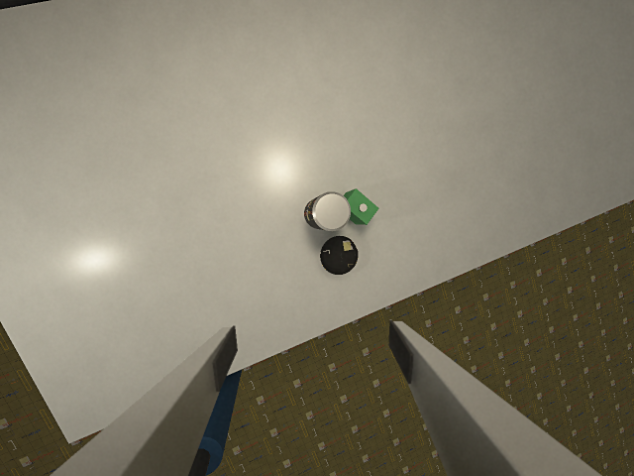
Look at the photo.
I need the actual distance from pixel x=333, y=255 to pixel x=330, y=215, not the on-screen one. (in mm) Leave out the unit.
149

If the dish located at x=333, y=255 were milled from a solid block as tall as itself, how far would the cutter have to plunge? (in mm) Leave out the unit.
13

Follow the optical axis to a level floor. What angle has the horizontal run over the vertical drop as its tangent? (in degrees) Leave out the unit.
11

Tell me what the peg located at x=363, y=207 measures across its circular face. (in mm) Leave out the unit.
15

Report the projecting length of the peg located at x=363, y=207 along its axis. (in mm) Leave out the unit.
7

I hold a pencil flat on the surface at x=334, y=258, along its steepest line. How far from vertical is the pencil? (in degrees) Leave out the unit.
90

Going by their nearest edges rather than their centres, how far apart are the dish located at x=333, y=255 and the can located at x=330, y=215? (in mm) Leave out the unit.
24

